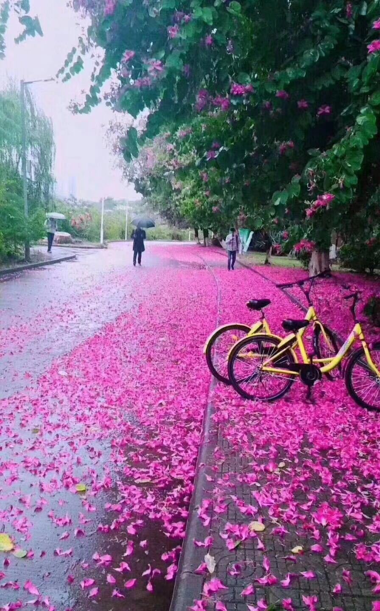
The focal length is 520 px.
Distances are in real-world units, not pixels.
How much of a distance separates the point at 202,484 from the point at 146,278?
15.5 m

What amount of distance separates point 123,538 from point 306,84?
5.08 m

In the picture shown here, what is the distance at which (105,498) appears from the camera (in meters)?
3.82

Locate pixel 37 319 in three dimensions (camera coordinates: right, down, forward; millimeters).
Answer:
(-3082, 278, 10555)

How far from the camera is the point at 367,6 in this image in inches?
208

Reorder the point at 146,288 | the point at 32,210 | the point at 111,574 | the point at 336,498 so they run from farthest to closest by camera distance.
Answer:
1. the point at 32,210
2. the point at 146,288
3. the point at 336,498
4. the point at 111,574

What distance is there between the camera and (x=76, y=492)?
3.87 meters

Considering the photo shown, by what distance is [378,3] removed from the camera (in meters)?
4.84

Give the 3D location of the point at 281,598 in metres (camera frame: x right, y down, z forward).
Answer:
(0.46, 1.49, 2.66)

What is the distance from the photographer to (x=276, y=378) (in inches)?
228

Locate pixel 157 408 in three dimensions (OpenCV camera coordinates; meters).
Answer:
(-0.35, 1.11, 5.65)

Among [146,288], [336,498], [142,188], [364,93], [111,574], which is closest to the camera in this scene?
[111,574]

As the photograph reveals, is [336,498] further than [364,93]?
No

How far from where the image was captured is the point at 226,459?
4270 mm

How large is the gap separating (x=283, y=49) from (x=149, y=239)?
74130mm

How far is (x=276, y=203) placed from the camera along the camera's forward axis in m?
5.55

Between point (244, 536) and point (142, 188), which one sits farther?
point (142, 188)

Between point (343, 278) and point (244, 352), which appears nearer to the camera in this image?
point (244, 352)

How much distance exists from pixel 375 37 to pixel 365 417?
4.03 m

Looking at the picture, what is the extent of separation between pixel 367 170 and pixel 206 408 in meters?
4.42

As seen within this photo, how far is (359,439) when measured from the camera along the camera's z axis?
185 inches

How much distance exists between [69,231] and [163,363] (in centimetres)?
4257

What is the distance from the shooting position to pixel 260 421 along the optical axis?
16.8 ft
